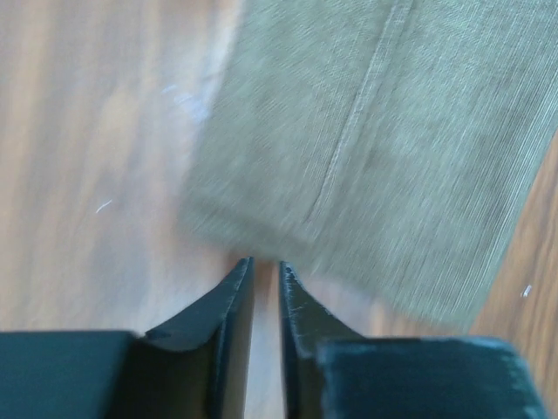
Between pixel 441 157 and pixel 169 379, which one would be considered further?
pixel 441 157

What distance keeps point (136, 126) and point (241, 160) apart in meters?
0.054

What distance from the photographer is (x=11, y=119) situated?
0.537 ft

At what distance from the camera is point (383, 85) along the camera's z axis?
6.67 inches

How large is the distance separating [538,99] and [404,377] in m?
0.200

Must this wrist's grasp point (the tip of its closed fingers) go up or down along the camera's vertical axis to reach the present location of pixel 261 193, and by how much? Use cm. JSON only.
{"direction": "up", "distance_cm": 3.4}

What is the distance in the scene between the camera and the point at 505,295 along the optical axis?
0.597 ft

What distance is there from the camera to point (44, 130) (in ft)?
0.540

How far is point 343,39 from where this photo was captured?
0.167m

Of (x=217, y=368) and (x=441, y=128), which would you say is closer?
(x=217, y=368)

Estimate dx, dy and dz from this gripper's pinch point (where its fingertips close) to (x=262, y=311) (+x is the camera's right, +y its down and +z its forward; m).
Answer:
(-0.003, 0.027, 0.029)

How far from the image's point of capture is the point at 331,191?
17.3 centimetres

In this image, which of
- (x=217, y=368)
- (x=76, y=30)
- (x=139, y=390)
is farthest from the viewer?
(x=76, y=30)

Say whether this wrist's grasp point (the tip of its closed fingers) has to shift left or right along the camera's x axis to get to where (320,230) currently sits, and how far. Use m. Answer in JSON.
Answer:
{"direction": "right", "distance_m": 0.026}

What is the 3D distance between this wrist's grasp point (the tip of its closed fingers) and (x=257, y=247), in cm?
2.7

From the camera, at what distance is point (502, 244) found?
0.589 feet

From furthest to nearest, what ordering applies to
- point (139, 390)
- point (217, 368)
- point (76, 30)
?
point (76, 30) > point (217, 368) > point (139, 390)

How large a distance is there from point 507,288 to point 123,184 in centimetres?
20.9

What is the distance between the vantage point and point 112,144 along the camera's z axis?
6.56 inches

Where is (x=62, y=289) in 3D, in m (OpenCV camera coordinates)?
(-0.113, 0.039, 0.172)

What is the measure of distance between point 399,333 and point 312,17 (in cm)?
16.9

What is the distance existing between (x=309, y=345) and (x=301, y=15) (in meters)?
0.158

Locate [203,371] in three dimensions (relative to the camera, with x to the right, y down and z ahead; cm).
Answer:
(-1.6, 3.1, 6.5)

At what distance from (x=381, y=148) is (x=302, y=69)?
2.20 inches

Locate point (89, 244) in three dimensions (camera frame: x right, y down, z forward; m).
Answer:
(-0.099, 0.016, 0.170)

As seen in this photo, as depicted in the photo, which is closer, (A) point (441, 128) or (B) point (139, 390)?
(B) point (139, 390)

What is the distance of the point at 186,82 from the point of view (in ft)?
0.544
